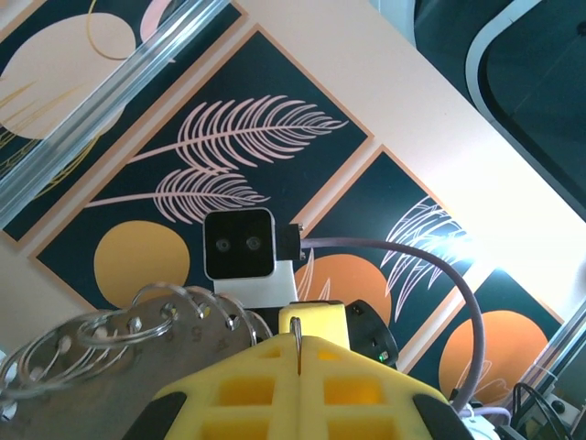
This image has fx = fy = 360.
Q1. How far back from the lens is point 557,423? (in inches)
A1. 27.9 in

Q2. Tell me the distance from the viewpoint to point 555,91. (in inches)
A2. 80.3 in

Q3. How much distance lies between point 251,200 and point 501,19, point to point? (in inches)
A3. 80.4 in

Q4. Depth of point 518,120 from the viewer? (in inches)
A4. 80.8 in

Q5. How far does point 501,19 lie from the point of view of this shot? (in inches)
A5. 77.2 in

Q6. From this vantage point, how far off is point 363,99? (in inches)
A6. 29.4 in

